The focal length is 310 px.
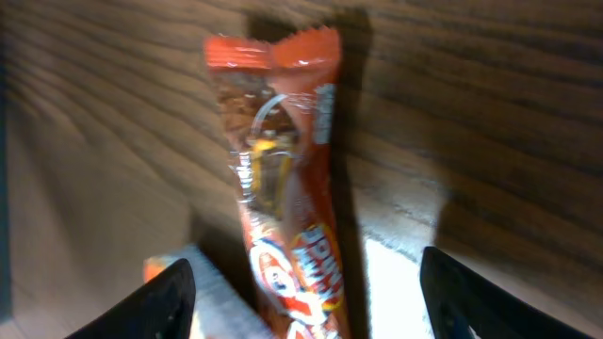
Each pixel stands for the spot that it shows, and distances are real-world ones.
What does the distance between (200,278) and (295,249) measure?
0.190ft

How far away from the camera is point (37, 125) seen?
22.3cm

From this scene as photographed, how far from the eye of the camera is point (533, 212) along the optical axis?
0.287ft

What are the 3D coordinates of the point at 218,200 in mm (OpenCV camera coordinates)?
(-39, 15, 147)

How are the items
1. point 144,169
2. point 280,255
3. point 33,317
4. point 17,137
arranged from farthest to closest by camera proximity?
1. point 33,317
2. point 17,137
3. point 144,169
4. point 280,255

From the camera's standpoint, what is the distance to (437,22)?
91 mm

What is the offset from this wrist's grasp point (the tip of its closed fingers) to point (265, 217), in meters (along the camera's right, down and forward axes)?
(-0.011, -0.018, 0.010)

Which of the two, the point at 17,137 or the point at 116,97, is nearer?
the point at 116,97

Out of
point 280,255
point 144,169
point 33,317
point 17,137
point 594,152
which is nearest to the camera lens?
point 594,152

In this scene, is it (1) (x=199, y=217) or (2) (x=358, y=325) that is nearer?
(2) (x=358, y=325)

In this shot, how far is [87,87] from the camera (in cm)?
18.4

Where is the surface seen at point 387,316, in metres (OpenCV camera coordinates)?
(0.034, 0.057, 0.116)

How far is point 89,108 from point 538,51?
220 mm

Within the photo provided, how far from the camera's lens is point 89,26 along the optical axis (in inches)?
6.80

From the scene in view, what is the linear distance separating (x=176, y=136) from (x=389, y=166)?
10.6cm

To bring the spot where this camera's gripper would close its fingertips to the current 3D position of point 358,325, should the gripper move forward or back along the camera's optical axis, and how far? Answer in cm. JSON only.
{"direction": "forward", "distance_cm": 2.8}

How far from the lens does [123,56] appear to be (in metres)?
0.163

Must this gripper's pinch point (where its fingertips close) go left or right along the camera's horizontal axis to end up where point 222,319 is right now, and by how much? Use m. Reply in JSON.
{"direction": "left", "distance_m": 0.029}

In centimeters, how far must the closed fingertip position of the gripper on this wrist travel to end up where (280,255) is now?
1.4

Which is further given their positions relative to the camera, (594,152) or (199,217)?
(199,217)

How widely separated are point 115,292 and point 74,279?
0.055 m

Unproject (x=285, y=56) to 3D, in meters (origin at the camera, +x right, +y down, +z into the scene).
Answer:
(-0.004, -0.036, 0.098)

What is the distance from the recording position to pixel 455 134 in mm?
94

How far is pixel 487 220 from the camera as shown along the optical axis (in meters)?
0.094

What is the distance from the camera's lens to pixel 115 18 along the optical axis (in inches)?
6.32

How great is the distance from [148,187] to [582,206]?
0.609 feet

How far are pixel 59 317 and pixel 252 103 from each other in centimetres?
29.9
